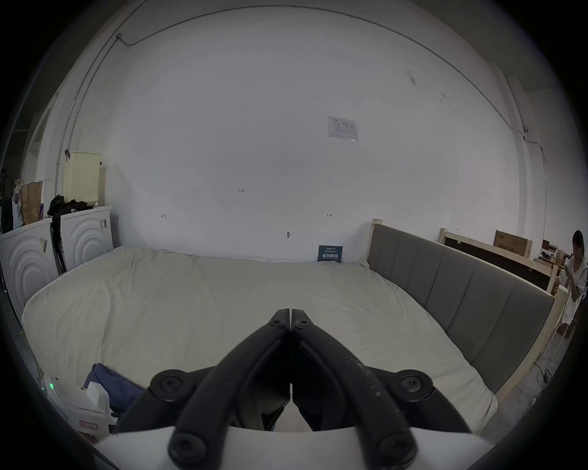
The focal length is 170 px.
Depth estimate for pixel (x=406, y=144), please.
1103 mm
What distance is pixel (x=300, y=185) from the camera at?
1130 mm
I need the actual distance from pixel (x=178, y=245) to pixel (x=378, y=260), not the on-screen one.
1424 mm
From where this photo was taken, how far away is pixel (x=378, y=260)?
1002 mm
